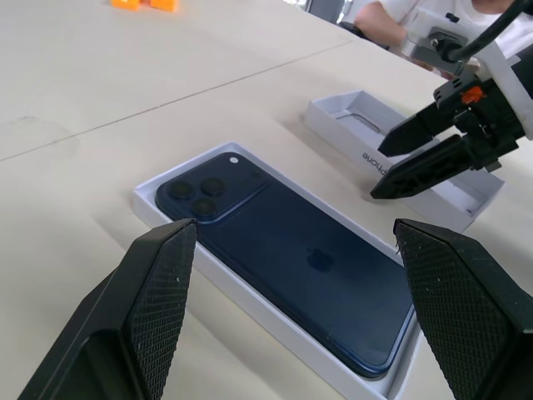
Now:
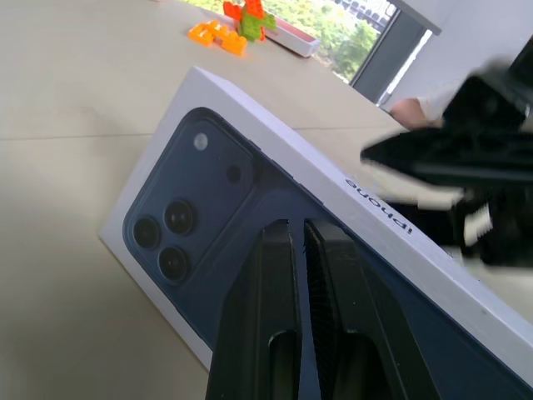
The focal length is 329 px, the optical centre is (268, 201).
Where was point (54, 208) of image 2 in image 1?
[38, 233]
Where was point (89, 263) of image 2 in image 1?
[84, 272]
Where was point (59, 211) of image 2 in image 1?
[43, 234]
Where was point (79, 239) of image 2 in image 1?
[69, 254]
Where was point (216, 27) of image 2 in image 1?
out of view
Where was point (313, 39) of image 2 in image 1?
out of view
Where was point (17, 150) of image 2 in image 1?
out of view
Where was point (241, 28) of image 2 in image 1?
out of view
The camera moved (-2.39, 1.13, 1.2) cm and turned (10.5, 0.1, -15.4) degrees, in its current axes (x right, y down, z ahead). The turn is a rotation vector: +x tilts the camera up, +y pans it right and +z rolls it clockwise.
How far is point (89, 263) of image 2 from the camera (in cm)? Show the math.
Same point in image 1: (84, 272)
Lens distortion: small
Corrected for the turn = (84, 272) rotated by (-10.5, -0.1, 15.4) degrees = (54, 282)
Parallax in x = 54 − 89 = -35 px
Pixels from centre = 54 − 268 = -214 px
Depth = (focal length × move right − pixels from centre × move ahead) / parallax = (329 × (-2.39) − (-214) × 1.2) / (-35) = (-786.31 − (-256.8)) / (-35) = -529.51 / (-35) = 15.1 cm
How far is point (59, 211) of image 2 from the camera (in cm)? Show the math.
Same point in image 1: (43, 234)
Lens distortion: small
Corrected for the turn = (43, 234) rotated by (-10.5, -0.1, 15.4) degrees = (29, 233)
Parallax in x = 29 − 59 = -30 px
Pixels from centre = 29 − 268 = -239 px
Depth = (focal length × move right − pixels from centre × move ahead) / parallax = (329 × (-2.39) − (-239) × 1.2) / (-30) = (-786.31 − (-286.8)) / (-30) = -499.51 / (-30) = 16.7 cm
